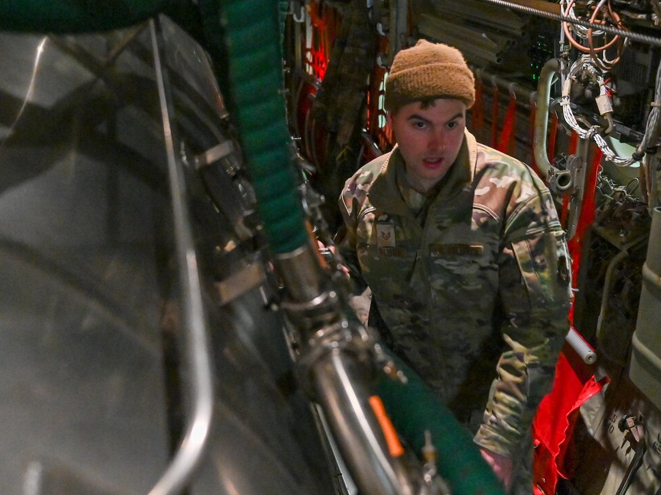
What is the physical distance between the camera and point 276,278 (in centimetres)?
102

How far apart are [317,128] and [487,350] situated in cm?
473

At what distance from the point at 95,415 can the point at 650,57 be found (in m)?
2.55

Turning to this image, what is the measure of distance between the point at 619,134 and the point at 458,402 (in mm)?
1210

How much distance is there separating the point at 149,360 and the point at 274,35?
0.34 meters

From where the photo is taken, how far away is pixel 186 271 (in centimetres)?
72

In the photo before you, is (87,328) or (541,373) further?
(541,373)

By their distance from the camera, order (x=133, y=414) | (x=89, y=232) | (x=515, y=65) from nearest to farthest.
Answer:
(x=133, y=414)
(x=89, y=232)
(x=515, y=65)

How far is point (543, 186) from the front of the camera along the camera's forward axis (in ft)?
6.96

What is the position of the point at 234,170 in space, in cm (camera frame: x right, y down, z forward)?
(-14, -11, 122)

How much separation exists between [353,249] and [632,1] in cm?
136

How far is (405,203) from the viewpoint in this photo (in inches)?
86.6

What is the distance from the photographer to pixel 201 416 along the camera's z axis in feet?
1.89

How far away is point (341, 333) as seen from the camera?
0.87 meters

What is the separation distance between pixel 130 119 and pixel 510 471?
1409mm

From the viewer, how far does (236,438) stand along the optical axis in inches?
31.5

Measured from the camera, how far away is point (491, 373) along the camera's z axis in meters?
2.39

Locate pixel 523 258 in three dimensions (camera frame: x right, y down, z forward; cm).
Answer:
(48, 3, 207)

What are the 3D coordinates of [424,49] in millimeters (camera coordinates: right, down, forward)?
(216, -453, 1953)

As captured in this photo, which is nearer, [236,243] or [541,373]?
[236,243]

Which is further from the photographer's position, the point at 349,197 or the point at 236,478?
the point at 349,197

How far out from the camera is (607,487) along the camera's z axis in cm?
329

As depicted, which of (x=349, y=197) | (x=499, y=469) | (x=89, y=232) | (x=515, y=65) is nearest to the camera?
(x=89, y=232)
